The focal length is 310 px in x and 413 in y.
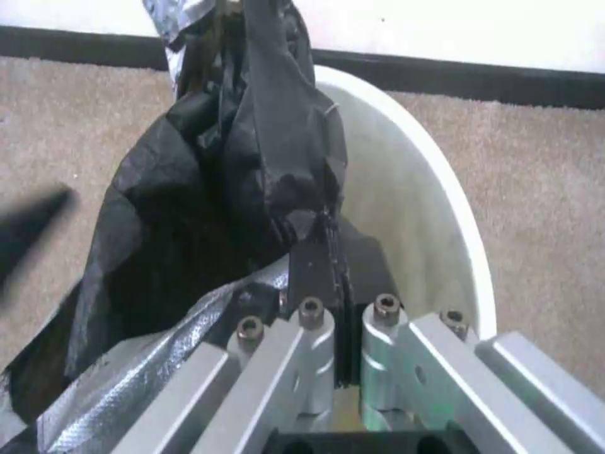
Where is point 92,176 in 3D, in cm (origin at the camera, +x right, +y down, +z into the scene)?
(-36.2, -6.5, 52.3)

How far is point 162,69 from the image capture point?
0.566 meters

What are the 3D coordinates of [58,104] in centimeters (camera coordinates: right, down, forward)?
(-45.3, -17.0, 55.9)

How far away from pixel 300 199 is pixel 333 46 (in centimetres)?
43.0

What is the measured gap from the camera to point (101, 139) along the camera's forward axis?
54.0 cm

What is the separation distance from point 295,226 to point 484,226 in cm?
50.0

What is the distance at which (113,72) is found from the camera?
0.573m

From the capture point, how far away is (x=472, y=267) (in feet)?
0.632

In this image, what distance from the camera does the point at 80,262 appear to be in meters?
0.482

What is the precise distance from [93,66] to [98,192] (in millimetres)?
204

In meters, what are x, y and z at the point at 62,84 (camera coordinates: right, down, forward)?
(-0.453, -0.202, 0.569)

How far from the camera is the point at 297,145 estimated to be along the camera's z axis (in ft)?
0.444

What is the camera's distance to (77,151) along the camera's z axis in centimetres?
53.6

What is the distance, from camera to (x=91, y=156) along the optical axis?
0.533 metres

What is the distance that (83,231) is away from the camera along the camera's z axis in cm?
49.8
